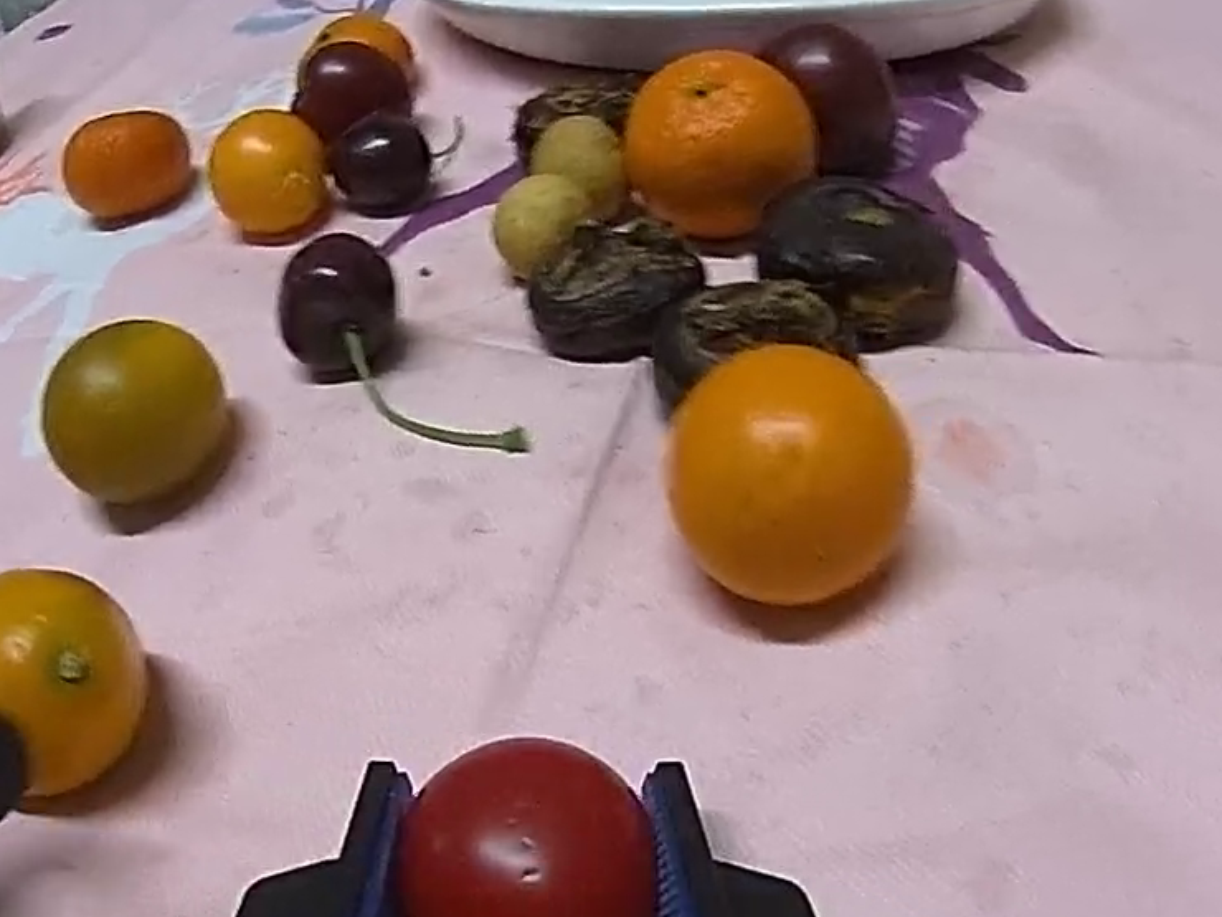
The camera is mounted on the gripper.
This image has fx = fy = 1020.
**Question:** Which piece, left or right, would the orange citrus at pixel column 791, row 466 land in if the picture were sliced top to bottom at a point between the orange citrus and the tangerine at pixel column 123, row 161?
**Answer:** right

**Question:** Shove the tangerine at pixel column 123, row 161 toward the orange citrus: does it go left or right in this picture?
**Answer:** right

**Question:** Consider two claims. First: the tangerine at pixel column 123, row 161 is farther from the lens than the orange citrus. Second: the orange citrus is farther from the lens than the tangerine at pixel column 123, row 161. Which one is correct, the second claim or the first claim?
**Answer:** the first claim

